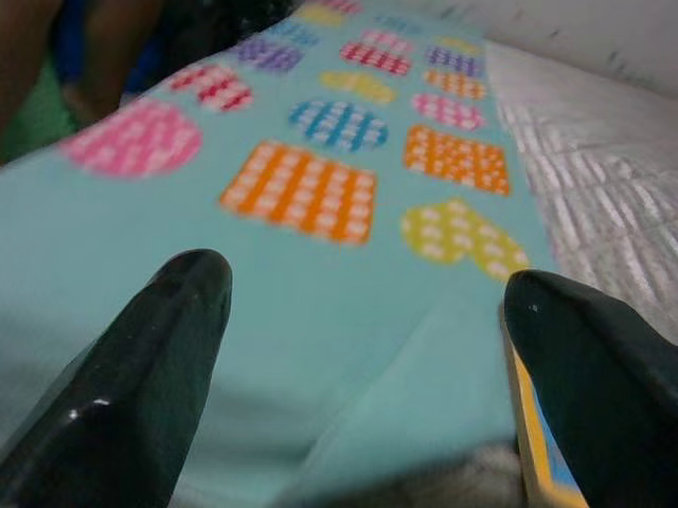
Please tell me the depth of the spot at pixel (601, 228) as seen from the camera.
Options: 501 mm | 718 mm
501 mm
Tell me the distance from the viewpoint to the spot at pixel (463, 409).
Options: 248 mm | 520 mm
248 mm
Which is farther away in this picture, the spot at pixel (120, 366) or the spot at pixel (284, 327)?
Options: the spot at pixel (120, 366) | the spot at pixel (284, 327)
the spot at pixel (284, 327)
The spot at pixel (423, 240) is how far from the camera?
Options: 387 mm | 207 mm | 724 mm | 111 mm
387 mm
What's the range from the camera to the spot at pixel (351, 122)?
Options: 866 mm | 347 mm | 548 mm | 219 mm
548 mm
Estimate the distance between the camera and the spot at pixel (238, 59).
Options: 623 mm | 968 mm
623 mm
